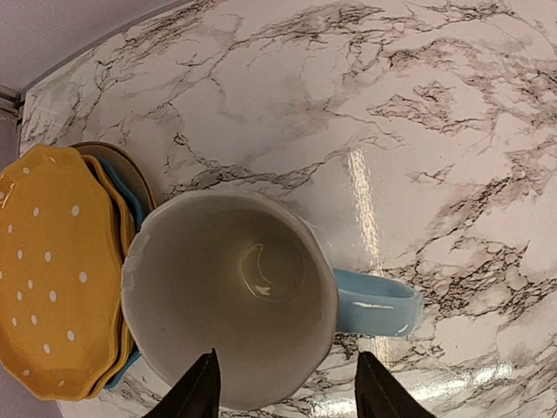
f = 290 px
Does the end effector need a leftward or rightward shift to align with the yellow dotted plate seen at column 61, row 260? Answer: Left
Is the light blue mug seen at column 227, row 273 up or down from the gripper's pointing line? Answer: Down
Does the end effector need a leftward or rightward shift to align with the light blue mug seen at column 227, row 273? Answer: Left
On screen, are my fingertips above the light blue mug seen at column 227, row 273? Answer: No
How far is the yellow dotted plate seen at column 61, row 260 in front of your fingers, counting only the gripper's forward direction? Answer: 76 mm
